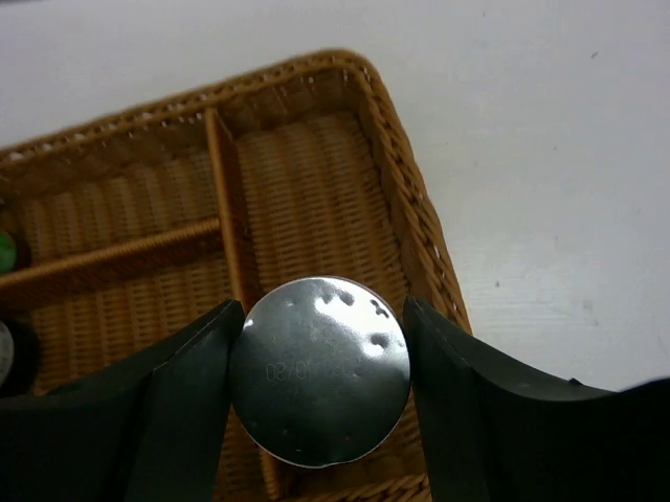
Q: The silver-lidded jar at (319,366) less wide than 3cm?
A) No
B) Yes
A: A
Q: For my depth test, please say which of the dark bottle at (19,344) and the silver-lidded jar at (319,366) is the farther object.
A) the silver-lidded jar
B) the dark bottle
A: B
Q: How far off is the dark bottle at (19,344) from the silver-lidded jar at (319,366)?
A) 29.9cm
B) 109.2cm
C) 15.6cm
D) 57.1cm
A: A
